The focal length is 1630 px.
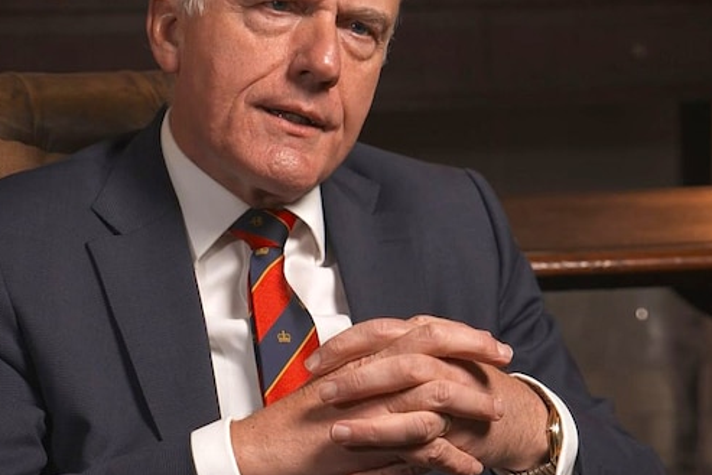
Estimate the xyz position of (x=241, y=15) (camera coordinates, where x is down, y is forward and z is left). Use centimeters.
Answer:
(-23, 170, 12)

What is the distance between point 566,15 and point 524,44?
134 millimetres

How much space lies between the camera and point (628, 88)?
165 inches

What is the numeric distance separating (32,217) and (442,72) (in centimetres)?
246

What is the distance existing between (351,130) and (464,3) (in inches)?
93.6

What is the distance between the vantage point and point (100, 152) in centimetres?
183

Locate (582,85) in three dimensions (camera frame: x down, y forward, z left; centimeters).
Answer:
(-39, 417, -58)

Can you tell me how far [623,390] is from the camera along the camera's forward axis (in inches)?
178

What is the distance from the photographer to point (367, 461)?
1534mm

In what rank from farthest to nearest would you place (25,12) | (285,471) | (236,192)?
(25,12) → (236,192) → (285,471)

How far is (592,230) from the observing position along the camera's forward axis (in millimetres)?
2472

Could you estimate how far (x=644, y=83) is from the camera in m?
4.20

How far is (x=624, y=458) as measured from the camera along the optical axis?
1746 mm

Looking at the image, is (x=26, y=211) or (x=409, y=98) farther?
(x=409, y=98)

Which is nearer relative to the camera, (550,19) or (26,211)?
(26,211)

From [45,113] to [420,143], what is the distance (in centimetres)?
315

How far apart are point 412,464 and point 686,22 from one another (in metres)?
2.85

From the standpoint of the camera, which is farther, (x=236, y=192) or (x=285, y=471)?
(x=236, y=192)

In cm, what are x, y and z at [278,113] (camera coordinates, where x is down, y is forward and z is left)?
(-13, 171, 8)

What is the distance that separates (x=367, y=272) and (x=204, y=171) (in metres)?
0.21

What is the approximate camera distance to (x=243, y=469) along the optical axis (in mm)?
1500

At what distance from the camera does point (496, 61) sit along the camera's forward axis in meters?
4.10

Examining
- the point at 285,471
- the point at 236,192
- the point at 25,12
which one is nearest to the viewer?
the point at 285,471
